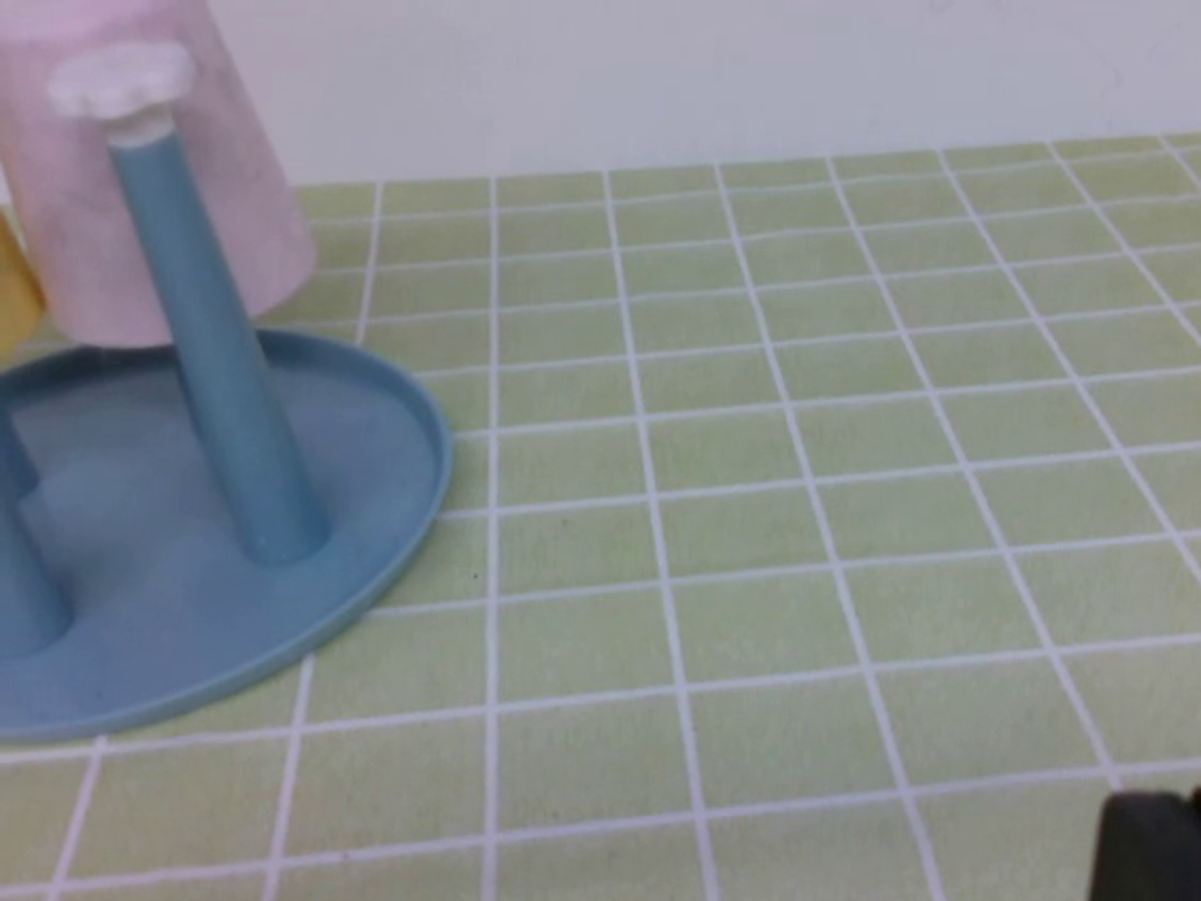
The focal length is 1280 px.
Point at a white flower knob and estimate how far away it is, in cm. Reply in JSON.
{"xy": [117, 81], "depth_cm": 28.1}
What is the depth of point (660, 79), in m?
0.551
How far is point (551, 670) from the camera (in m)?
0.349
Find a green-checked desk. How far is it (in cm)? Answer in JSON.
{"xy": [893, 489], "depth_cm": 40.6}
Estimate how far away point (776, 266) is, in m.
0.510
